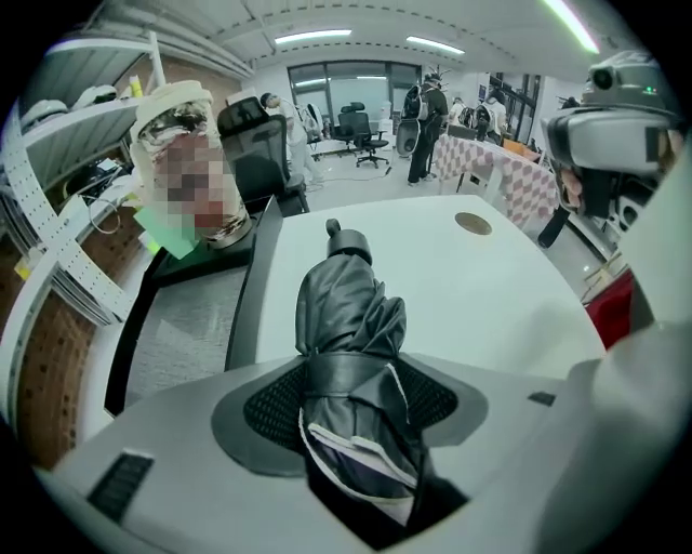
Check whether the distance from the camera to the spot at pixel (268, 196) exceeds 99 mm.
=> yes
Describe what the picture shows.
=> A fisheye view from a gripper over a white table with a folded black umbrella in front, a cup with a pixelated label to the left, and an office with chairs and people behind.
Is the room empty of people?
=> No, there are several people in the background.
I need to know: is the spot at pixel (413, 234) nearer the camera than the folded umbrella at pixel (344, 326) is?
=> no
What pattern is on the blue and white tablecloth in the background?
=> It's pink and white, in a checkered pattern.
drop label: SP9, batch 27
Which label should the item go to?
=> SP9
